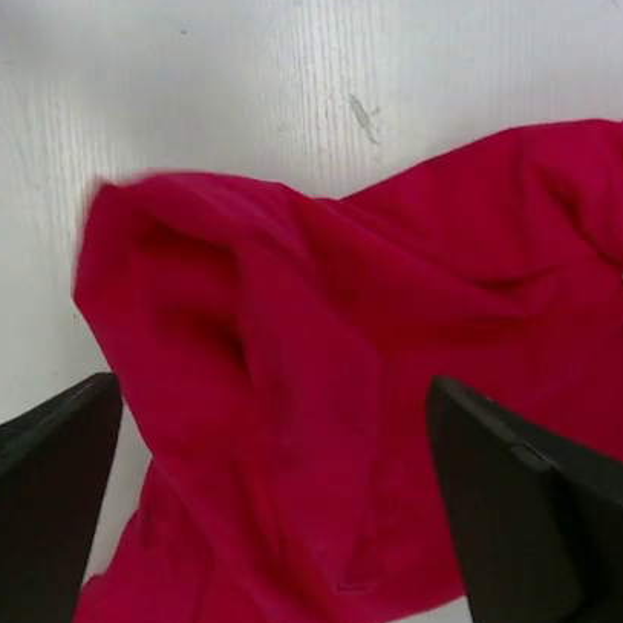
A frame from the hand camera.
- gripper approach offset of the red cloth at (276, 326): 8.9 cm
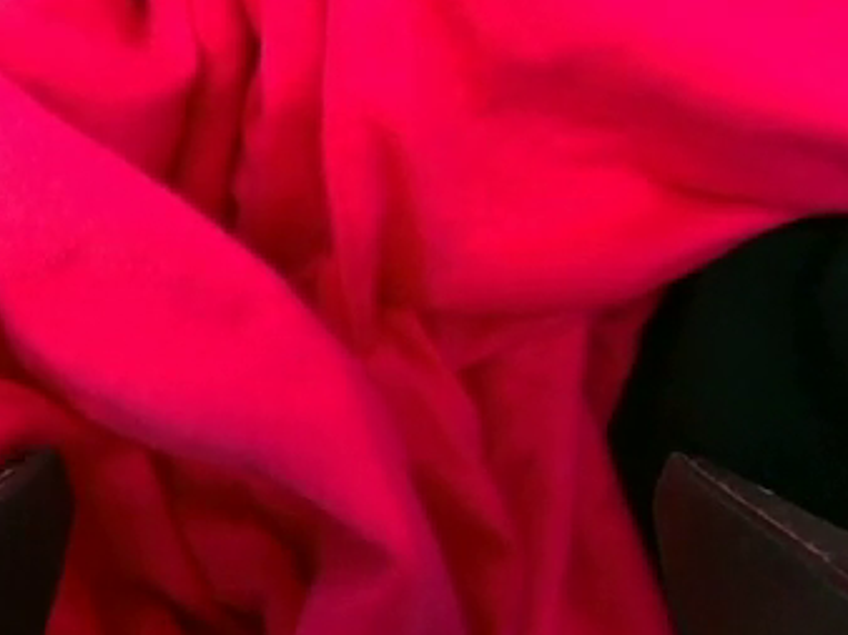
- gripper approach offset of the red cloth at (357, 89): 2.7 cm
